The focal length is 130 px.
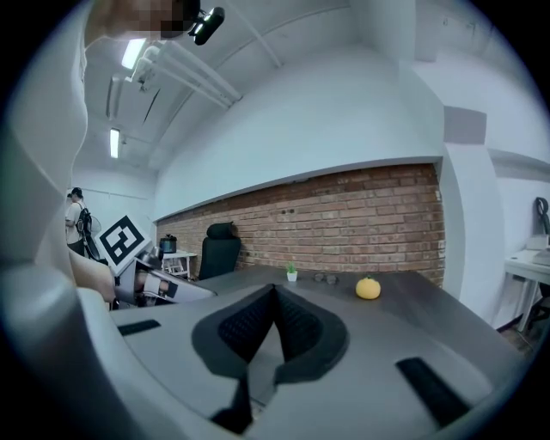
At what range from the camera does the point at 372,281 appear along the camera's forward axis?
1.366 ft

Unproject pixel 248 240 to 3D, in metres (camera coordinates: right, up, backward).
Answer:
(-0.256, -0.176, -1.169)

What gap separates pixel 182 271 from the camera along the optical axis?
4.672 feet

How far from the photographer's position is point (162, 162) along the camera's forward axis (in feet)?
9.613

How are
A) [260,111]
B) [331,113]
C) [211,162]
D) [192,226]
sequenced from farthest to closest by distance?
[192,226], [211,162], [260,111], [331,113]

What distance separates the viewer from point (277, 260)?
1.006 m

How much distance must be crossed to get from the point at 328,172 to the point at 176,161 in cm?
297.1

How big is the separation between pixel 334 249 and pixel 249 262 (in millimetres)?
742

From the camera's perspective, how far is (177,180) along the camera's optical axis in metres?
1.987

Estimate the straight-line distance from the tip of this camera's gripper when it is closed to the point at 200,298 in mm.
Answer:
111

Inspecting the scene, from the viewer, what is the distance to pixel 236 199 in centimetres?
129.4

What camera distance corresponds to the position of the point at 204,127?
1715 mm

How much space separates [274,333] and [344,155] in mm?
922

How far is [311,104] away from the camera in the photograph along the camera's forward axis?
2.687ft

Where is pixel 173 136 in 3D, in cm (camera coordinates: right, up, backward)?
(-228.9, 188.3, -210.0)

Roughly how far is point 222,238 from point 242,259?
0.916 ft

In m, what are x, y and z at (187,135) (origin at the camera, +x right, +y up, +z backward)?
(-1.856, 1.796, -2.097)

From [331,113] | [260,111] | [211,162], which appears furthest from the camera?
[211,162]

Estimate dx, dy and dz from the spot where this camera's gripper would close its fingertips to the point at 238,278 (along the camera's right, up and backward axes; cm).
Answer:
(-23.2, -30.4, -64.9)

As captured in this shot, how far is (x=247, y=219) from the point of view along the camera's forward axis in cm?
119.3

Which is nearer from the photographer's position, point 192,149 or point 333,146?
point 333,146

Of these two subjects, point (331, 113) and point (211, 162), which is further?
point (211, 162)

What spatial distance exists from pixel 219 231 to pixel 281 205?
25.32 inches

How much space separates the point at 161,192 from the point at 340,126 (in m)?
3.755

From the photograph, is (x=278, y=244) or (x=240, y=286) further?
(x=278, y=244)

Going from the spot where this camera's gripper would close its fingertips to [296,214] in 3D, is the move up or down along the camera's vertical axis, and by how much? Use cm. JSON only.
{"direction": "up", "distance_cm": 10.3}

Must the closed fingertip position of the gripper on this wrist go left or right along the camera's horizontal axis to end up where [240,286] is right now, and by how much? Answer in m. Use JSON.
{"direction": "left", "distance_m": 0.183}
